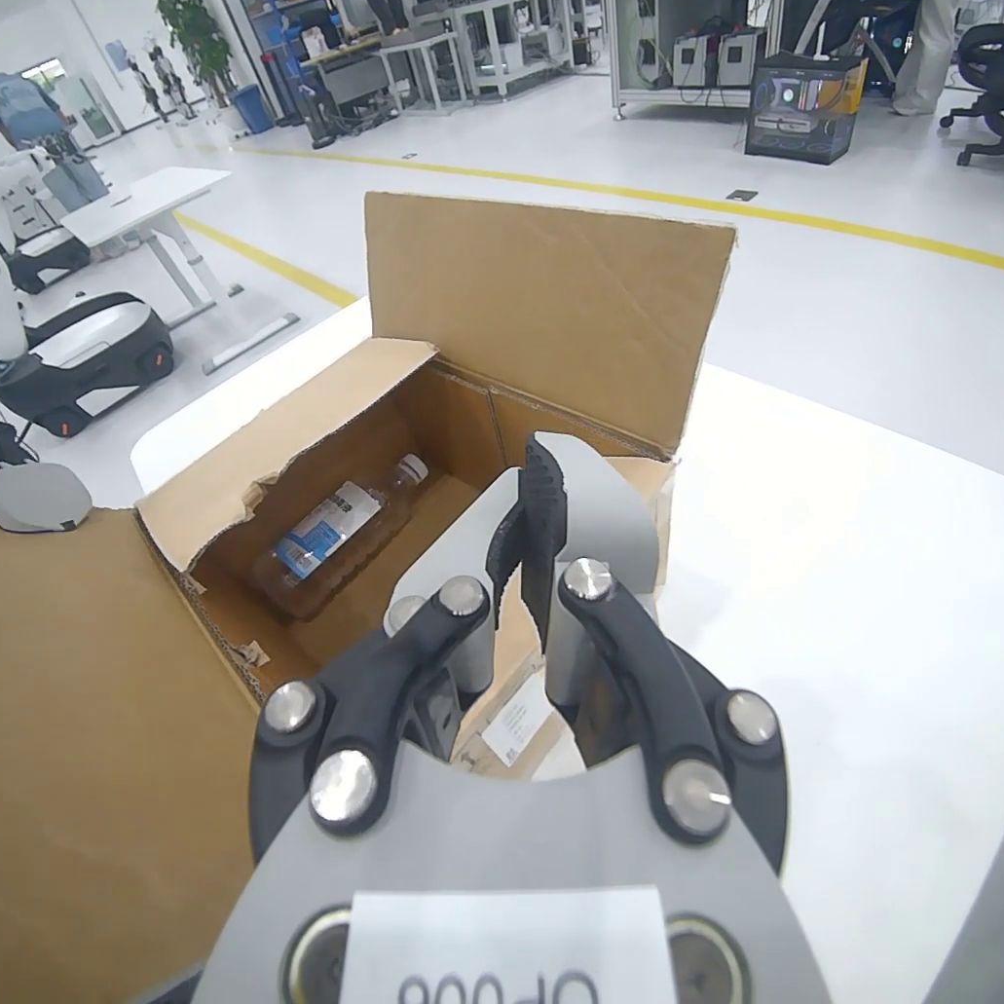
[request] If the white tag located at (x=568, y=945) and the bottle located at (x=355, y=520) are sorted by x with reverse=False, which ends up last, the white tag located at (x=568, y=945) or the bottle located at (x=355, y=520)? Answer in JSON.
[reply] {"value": "the white tag"}
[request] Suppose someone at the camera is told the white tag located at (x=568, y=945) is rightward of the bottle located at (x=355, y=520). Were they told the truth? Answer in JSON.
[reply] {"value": "yes"}
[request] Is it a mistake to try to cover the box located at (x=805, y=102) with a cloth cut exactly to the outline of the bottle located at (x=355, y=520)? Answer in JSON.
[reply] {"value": "yes"}
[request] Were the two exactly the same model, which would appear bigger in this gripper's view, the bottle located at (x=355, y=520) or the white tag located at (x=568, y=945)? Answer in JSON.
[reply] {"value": "the white tag"}
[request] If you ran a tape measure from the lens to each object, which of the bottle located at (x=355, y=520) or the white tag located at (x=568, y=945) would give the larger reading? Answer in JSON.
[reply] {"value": "the bottle"}
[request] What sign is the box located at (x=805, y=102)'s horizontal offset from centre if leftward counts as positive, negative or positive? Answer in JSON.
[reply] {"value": "negative"}
